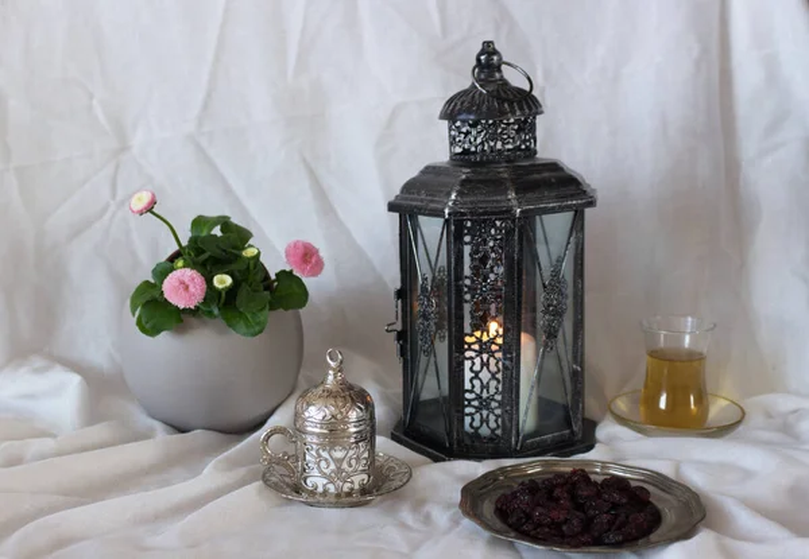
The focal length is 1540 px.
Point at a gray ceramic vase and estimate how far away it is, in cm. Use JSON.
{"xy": [213, 372], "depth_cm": 130.2}
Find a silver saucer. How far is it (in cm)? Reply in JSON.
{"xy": [375, 489], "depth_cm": 120.4}
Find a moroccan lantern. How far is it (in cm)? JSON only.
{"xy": [492, 283], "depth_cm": 125.8}
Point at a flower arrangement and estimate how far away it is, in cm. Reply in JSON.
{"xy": [219, 276], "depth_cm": 128.4}
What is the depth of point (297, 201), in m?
1.498
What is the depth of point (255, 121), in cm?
148.5
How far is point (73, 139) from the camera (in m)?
1.472
